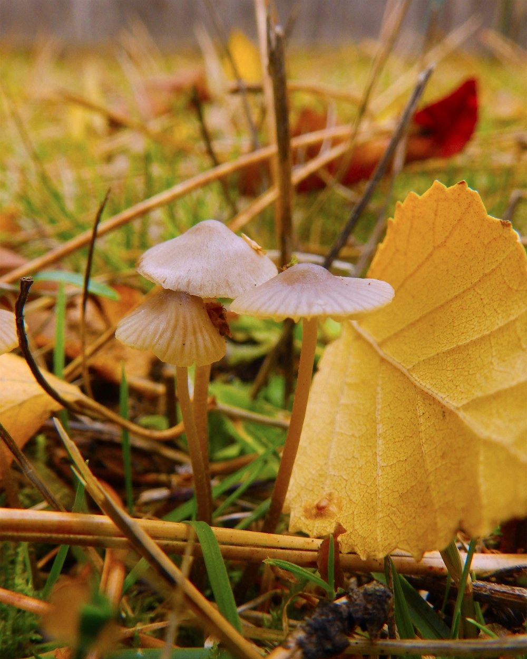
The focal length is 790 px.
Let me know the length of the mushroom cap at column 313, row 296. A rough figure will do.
18 millimetres

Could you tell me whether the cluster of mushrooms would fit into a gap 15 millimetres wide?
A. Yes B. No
B

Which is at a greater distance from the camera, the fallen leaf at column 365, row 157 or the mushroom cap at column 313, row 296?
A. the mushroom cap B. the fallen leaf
B

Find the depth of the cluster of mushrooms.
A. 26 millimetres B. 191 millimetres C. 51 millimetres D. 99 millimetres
D

